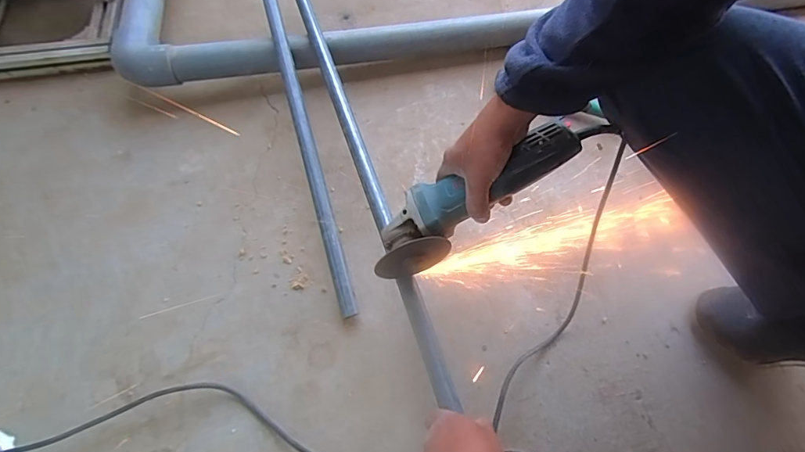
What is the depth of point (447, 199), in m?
0.514
